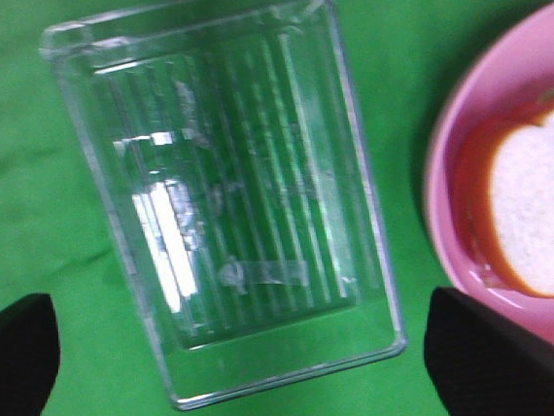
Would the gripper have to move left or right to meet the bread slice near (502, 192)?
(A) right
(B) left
A
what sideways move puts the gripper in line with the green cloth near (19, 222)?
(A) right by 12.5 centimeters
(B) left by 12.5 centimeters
B
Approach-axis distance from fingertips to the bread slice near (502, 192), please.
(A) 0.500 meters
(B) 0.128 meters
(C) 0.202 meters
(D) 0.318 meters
B
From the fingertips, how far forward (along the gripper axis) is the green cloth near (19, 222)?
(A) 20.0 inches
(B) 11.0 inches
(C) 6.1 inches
C
